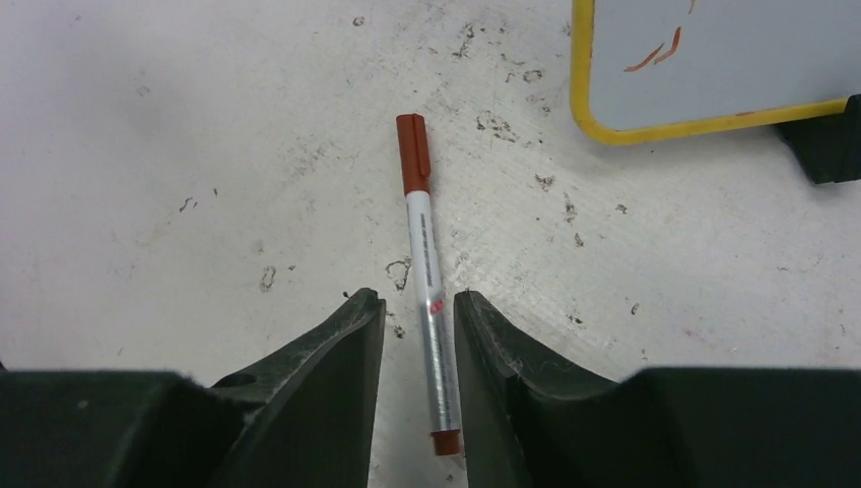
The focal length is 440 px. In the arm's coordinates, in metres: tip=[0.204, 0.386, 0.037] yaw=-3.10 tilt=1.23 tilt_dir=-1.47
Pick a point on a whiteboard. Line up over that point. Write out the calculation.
Whiteboard: at (691, 66)
Spot straight below the gripper: (432, 314)
Gap right in the picture ≈ 0.094 m
Gap up in the picture ≈ 0.068 m
Picture right, in the arm's axes = (cos(yaw), sin(yaw)) = (cos(-3.10), sin(-3.10)) = (-0.999, -0.042)
Picture up, in the arm's axes = (-sin(yaw), cos(yaw)) = (0.042, -0.999)
Move = gap right * picture right + gap up * picture up = 0.094 * (-0.999, -0.042) + 0.068 * (0.042, -0.999) = (-0.091, -0.072) m
Goal = tip + move = (0.204, 0.386) + (-0.091, -0.072) = (0.113, 0.314) m
Distance to move = sqrt((-0.091)^2 + (-0.072)^2) = 0.116 m
Already lined up (within 0.02 m)? 0.116 >= 0.02, so no
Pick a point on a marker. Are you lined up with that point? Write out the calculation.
Marker: at (410, 122)
Spot straight below the gripper: (432, 314)
Gap right in the picture ≈ -0.007 m
Gap up in the picture ≈ 0.084 m
Picture right, in the arm's axes = (cos(yaw), sin(yaw)) = (cos(-3.10), sin(-3.10)) = (-0.999, -0.042)
Picture up, in the arm's axes = (-sin(yaw), cos(yaw)) = (0.042, -0.999)
Move = gap right * picture right + gap up * picture up = -0.007 * (-0.999, -0.042) + 0.084 * (0.042, -0.999) = (0.011, -0.084) m
Goal = tip + move = (0.204, 0.386) + (0.011, -0.084) = (0.215, 0.302) m
Distance to move = sqrt(0.011^2 + (-0.084)^2) = 0.085 m
Lined up (within 0.02 m)? 0.085 >= 0.02, so no
